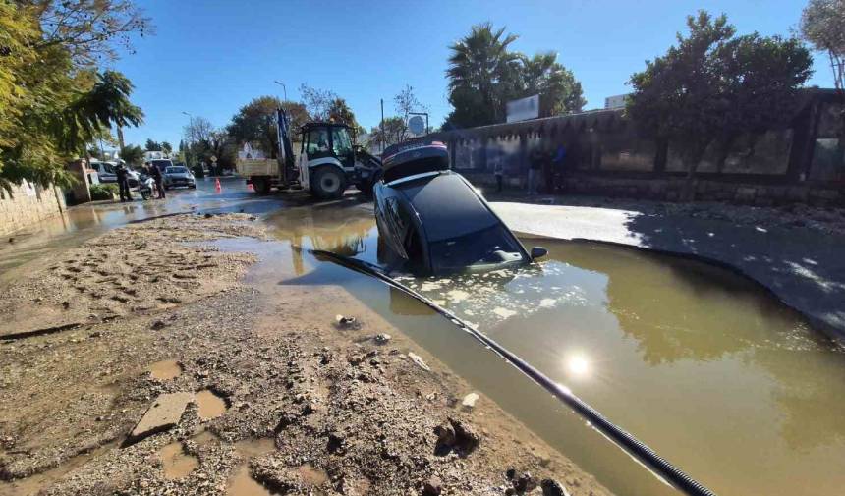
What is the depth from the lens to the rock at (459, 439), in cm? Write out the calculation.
Edges: (435, 441), (480, 441)
Physical size across the line of sight ~ 25.7 cm
Size in the image = 480 - 435 = 45 px
Focal length ~ 380 px
Distance = focal length * physical size / size in the image = 380 * 25.7 / 45 = 217.0 cm
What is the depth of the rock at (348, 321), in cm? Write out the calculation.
Edges: (334, 321), (359, 324)
Physical size across the line of sight ~ 26.7 cm
Size in the image = sqrt((359 - 334)**2 + (324 - 321)**2) = 25 px
Distance = focal length * physical size / size in the image = 380 * 26.7 / 25 = 405.8 cm
